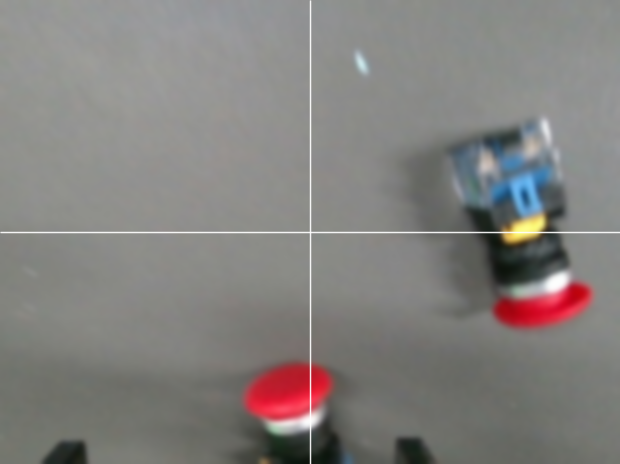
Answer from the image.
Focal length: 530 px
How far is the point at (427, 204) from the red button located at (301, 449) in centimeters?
12.1 centimeters

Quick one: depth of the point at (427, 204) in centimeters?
23.7 centimeters

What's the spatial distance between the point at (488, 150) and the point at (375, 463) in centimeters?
15.3 centimeters

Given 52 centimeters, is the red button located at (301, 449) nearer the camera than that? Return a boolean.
True

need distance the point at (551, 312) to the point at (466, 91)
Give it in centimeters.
9.8 centimeters

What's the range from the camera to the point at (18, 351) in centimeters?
23.8 centimeters

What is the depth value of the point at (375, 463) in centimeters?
24.9 centimeters

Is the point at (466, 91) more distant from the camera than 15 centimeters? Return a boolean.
True

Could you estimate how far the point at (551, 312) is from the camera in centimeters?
21.2 centimeters

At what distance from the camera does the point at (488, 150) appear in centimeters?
20.7 centimeters

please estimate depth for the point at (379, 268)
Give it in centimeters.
23.9 centimeters

